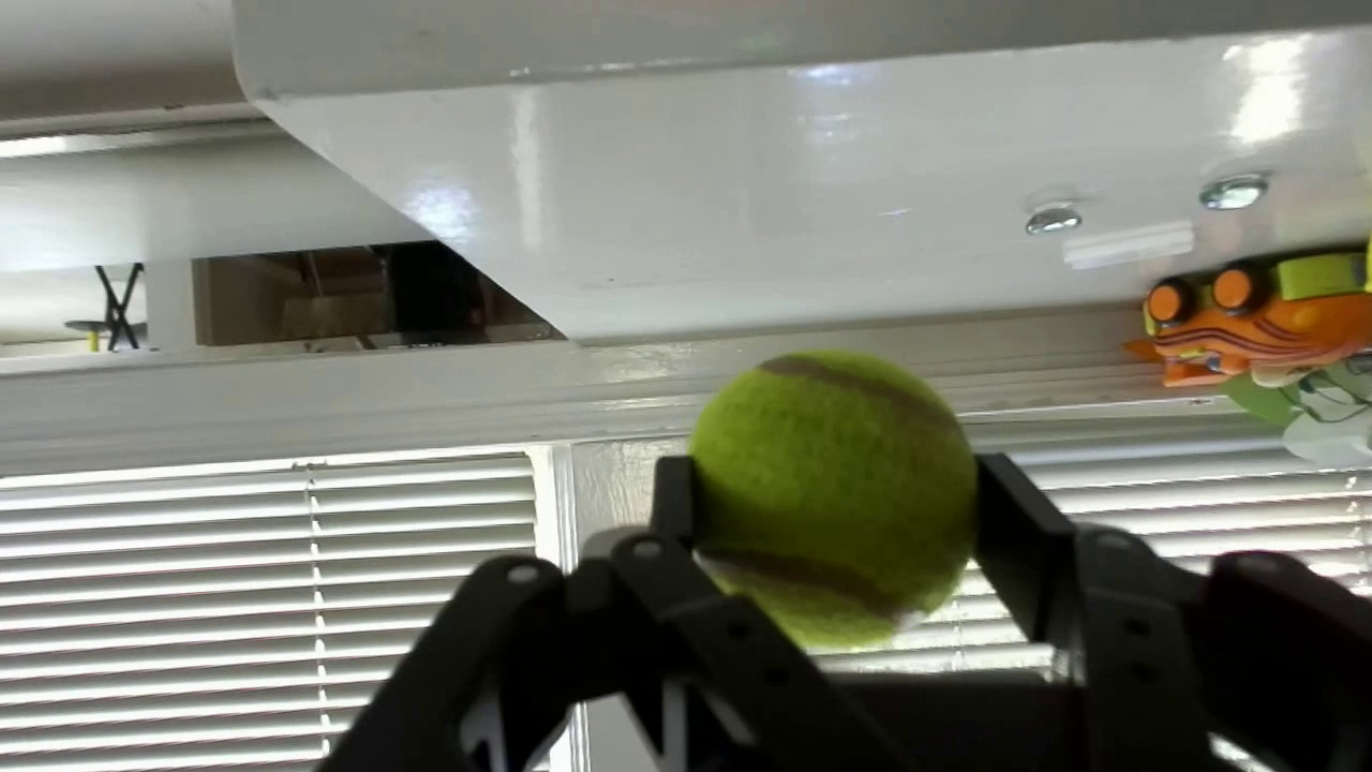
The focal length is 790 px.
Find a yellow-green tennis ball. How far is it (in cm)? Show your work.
Location: (836, 464)
Endpoints: (826, 350), (844, 647)
Size in the image = sqrt((844 - 826)^2 + (647 - 350)^2) = 298 px
Physical size: about 5.7 cm
Distance = focal length * physical size / size in the image = 790 * 5.7 / 298 = 15.1 cm
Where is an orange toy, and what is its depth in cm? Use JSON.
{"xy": [1273, 314], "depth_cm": 43.2}
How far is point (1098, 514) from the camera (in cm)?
62.8
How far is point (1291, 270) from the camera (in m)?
0.420
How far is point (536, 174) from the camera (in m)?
0.223
